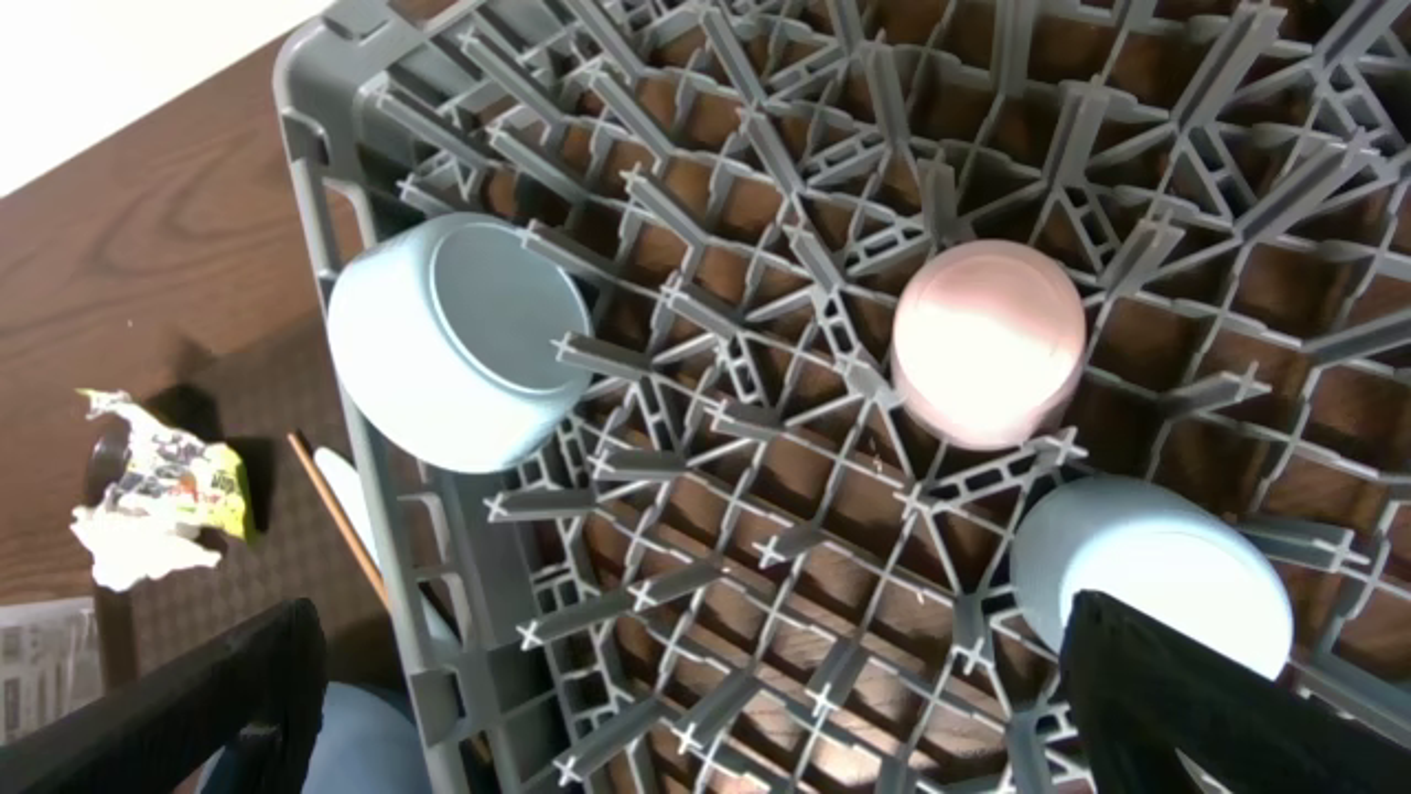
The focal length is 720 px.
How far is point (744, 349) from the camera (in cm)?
34.8
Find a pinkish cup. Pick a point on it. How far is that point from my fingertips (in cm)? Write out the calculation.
Where the fingertips would meet: pixel (697, 656), depth ≈ 9.5 cm
Pinkish cup: pixel (986, 327), depth ≈ 22.3 cm
Forward = object depth - fingertip depth = 22.3 - 9.5 = 12.8 cm
Right of the fingertips ≈ 9.0 cm
Down from the fingertips ≈ -5.5 cm
Distance = √(forward² + right² + down²) = √(12.8² + 9.0² + (-5.5)²) = 16.6 cm
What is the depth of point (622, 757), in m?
0.36
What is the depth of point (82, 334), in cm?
55.5
